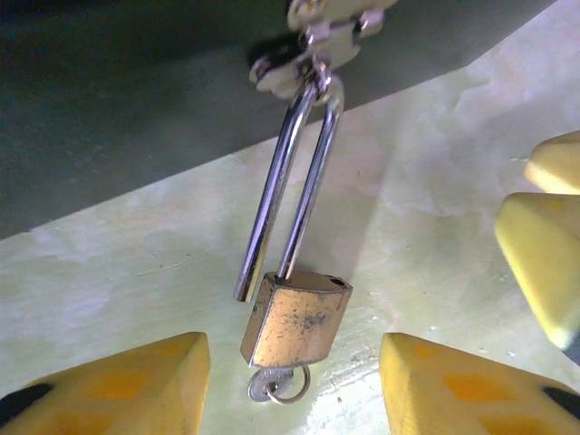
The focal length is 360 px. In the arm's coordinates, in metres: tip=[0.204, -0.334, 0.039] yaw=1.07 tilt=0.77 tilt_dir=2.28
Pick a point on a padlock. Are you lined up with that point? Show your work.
Padlock: pixel (294, 317)
Spot straight below the gripper: (290, 327)
Gap right in the picture ≈ 0.002 m
Gap up in the picture ≈ 0.003 m
Picture right, in the arm's axes = (cos(yaw), sin(yaw)) = (cos(1.07), sin(1.07)) = (0.480, 0.877)
Picture up, in the arm's axes = (-sin(yaw), cos(yaw)) = (-0.877, 0.480)
Move = gap right * picture right + gap up * picture up = 0.002 * (0.480, 0.877) + 0.003 * (-0.877, 0.480) = (-0.002, 0.003) m
Target = tip + move = (0.204, -0.334) + (-0.002, 0.003) = (0.202, -0.331) m
Length of the move = sqrt((-0.002)^2 + 0.003^2) = 0.004 m
Lined up (within 0.02 m)? 0.004 < 0.02, so yes
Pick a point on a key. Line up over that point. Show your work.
Key: pixel (276, 387)
Spot straight below the gripper: (290, 327)
Gap right in the picture ≈ 0.003 m
Gap up in the picture ≈ -0.021 m
Picture right, in the arm's axes = (cos(yaw), sin(yaw)) = (cos(1.07), sin(1.07)) = (0.480, 0.877)
Picture up, in the arm's axes = (-sin(yaw), cos(yaw)) = (-0.877, 0.480)
Move = gap right * picture right + gap up * picture up = 0.003 * (0.480, 0.877) + (-0.021) * (-0.877, 0.480) = (0.020, -0.007) m
Target = tip + move = (0.204, -0.334) + (0.020, -0.007) = (0.224, -0.341) m
Length of the move = sqrt(0.020^2 + (-0.007)^2) = 0.021 m
Already lined up (within 0.02 m)? 0.021 >= 0.02, so no
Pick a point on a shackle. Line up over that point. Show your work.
Shackle: pixel (280, 166)
Spot straight below the gripper: (290, 327)
Gap right in the picture ≈ -0.009 m
Gap up in the picture ≈ 0.039 m
Picture right, in the arm's axes = (cos(yaw), sin(yaw)) = (cos(1.07), sin(1.07)) = (0.480, 0.877)
Picture up, in the arm's axes = (-sin(yaw), cos(yaw)) = (-0.877, 0.480)
Move = gap right * picture right + gap up * picture up = -0.009 * (0.480, 0.877) + 0.039 * (-0.877, 0.480) = (-0.039, 0.011) m
Target = tip + move = (0.204, -0.334) + (-0.039, 0.011) = (0.165, -0.323) m
Length of the move = sqrt((-0.039)^2 + 0.011^2) = 0.041 m
Already lined up (within 0.02 m)? 0.041 >= 0.02, so no
